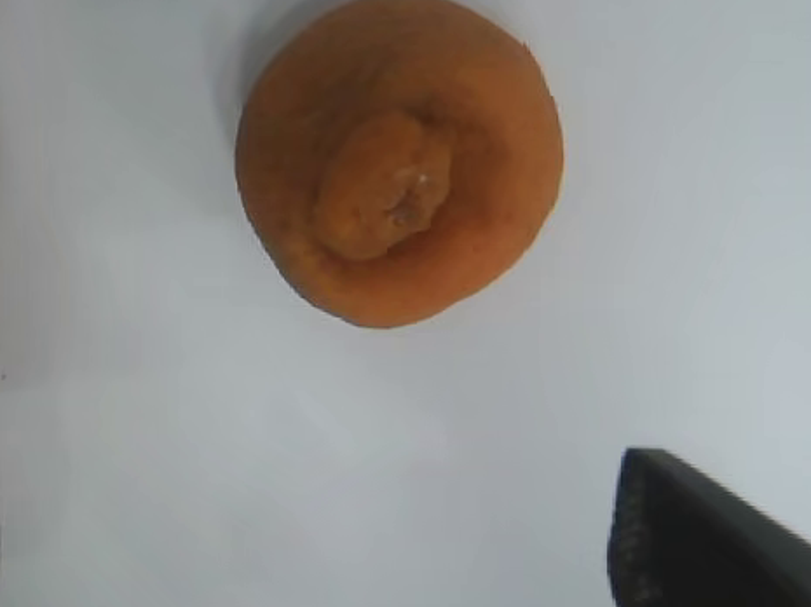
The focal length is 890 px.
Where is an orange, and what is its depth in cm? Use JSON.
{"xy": [400, 157], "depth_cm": 19.3}
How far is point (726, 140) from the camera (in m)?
0.24
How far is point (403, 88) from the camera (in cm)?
19.9
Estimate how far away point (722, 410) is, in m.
0.25
